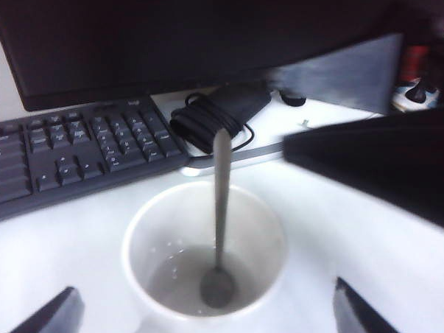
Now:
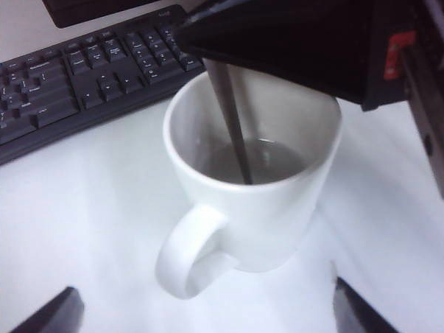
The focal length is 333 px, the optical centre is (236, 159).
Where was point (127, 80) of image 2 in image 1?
[86, 165]
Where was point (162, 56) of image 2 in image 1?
[126, 144]
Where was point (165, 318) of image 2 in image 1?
out of view
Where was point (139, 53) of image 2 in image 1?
[104, 138]
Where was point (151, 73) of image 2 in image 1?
[113, 160]
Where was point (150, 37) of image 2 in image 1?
[117, 124]
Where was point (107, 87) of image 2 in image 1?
[66, 170]
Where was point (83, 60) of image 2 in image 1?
[45, 138]
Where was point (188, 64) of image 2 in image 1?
[150, 155]
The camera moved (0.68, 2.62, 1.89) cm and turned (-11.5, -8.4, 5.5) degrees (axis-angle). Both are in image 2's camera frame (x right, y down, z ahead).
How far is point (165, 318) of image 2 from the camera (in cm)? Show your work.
Same point in image 1: out of view, so can't triangulate
Estimated depth ≈ 22.1 cm
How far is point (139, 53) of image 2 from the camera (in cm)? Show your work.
Same point in image 1: (104, 138)
Lens distortion: small
Without the rotation = (104, 138) rotated by (11.5, 8.4, -5.5) degrees = (150, 82)
Parallax in y = 82 − 53 = 29 px
Pixels from centre = 82 − 159 = -77 px
Depth = (focal length × move down − pixels from centre × move ahead) / parallax = (333 × 2.62 − (-77) × 1.89) / 29 = (872.46 − (-145.53)) / 29 = 1017.99 / 29 = 35.1 cm
